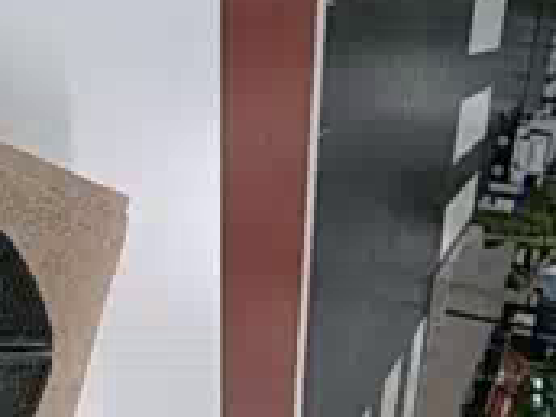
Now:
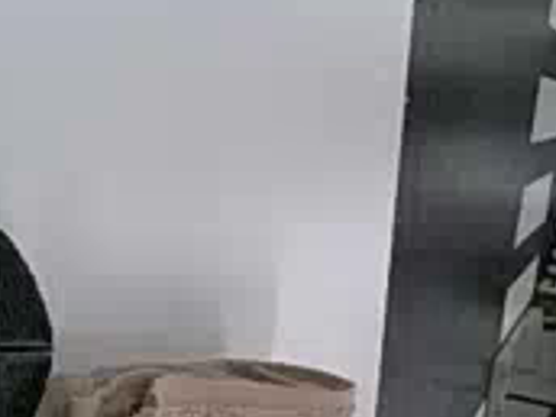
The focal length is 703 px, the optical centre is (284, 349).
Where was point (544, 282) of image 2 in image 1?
[484, 199]
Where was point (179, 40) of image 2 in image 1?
out of view
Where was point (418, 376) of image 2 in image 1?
[355, 292]
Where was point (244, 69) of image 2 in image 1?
out of view
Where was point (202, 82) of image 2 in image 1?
out of view
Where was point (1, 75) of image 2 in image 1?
out of view
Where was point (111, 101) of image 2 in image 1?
out of view
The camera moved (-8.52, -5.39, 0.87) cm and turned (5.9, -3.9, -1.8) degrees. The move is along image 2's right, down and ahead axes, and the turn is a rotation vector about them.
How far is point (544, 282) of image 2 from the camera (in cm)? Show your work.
Same point in image 1: (484, 199)
Lens distortion: small
Without the rotation = (484, 199) rotated by (-5.9, 3.9, 1.8) degrees = (537, 278)
Disparity in x = 537 - 544 = -7 px, too small to triangulate
Depth ≈ 877.4 cm
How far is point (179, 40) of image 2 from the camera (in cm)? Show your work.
Same point in image 1: out of view, so can't triangulate
Depth ≈ 26.0 cm
